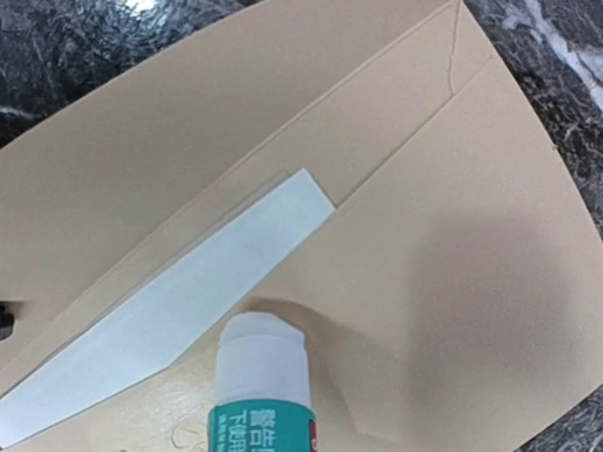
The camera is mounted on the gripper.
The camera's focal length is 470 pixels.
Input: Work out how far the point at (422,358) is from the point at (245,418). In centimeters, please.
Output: 5.1
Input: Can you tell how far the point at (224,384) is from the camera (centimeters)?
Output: 9.2
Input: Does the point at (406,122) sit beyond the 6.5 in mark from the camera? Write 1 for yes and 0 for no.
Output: 0
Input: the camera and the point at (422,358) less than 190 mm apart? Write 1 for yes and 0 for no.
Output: 1
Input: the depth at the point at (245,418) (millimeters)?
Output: 83
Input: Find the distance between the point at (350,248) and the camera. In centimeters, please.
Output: 10.8
